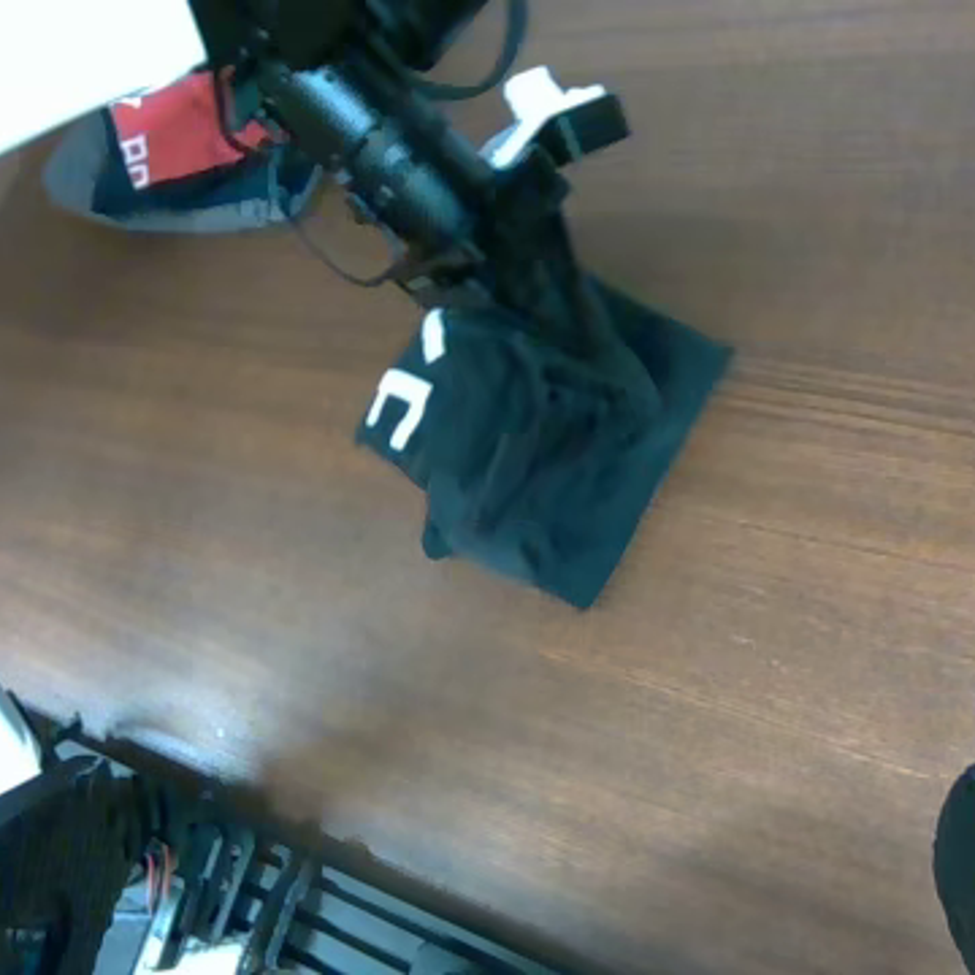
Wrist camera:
Moving straight along its axis, the tool tip reaches the level of the dark garment at (534, 459) after 0.426 metres.
